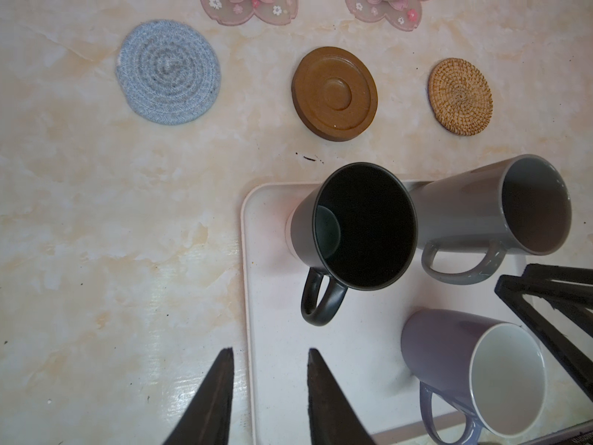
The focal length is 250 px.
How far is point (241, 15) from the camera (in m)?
0.294
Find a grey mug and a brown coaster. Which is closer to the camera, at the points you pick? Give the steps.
Grey mug: at (498, 209), depth ~ 19.9 cm
Brown coaster: at (459, 90), depth ~ 35.1 cm
Depths: 19.9 < 35.1
Closer to the camera: grey mug
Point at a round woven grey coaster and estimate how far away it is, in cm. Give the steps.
Location: (167, 62)
Edge pixels: (147, 22), (189, 120)
Apparent span = sqrt((189 - 147)**2 + (120 - 22)**2) = 107 px
Real span ~ 10.9 cm
Distance from the camera = focal length * real span / apparent span = 250 * 10.9 / 107 = 25.5 cm
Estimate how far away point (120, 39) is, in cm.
26.3
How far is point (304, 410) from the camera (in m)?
0.259
